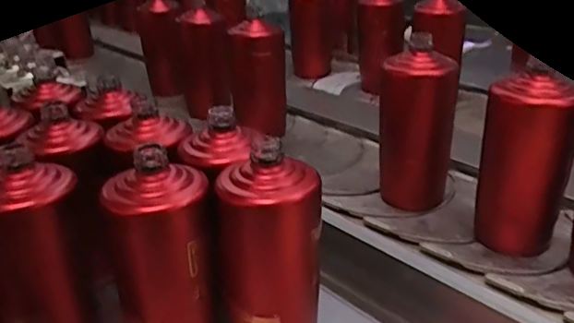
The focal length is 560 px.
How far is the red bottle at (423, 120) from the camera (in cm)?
64.8
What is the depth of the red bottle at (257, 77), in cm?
86.5
